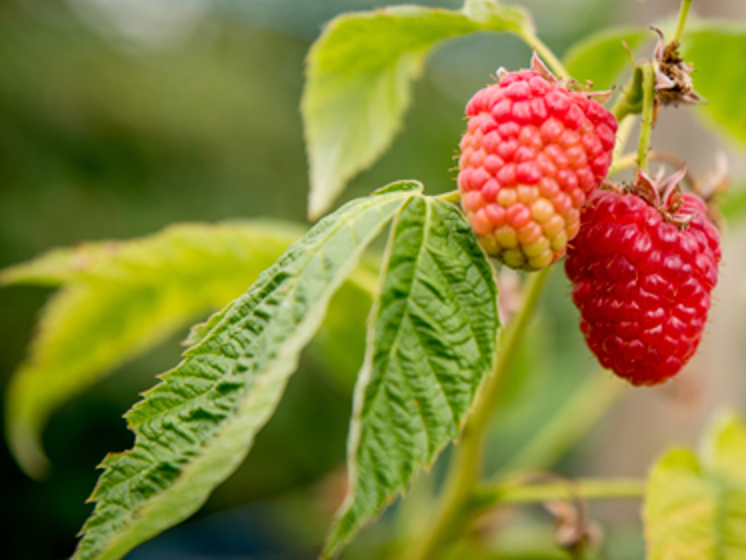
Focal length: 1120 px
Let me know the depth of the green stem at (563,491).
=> 16.1cm
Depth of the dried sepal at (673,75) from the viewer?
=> 12.2cm
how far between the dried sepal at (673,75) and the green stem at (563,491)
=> 6.7cm
